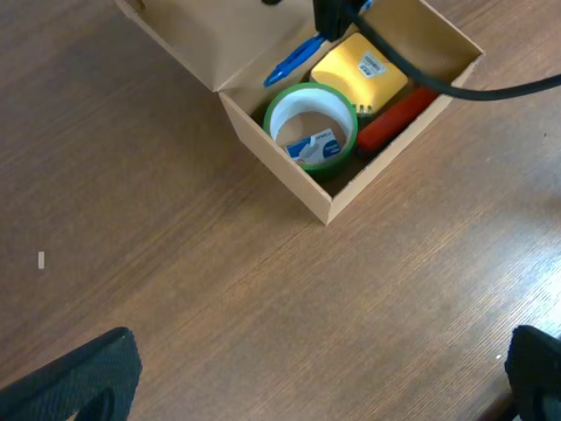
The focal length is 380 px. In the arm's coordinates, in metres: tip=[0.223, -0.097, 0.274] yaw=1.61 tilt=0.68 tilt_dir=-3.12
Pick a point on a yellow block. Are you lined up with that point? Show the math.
Yellow block: pixel (355, 68)
Where the gripper would land if lowered straight down: (322, 310)
Error right in the picture ~ 0.033 m
Error up in the picture ~ 0.252 m
Picture right, in the arm's axes = (cos(yaw), sin(yaw)) = (cos(1.61), sin(1.61)) = (-0.039, 0.999)
Picture up, in the arm's axes = (-sin(yaw), cos(yaw)) = (-0.999, -0.039)
Move = error right * picture right + error up * picture up = 0.033 * (-0.039, 0.999) + 0.252 * (-0.999, -0.039) = (-0.253, 0.023) m
Goal = tip + move = (0.223, -0.097) + (-0.253, 0.023) = (-0.030, -0.074) m
Distance to move = sqrt((-0.253)**2 + 0.023**2) = 0.254 m
Lined up (within 0.02 m)? 0.254 >= 0.02, so no
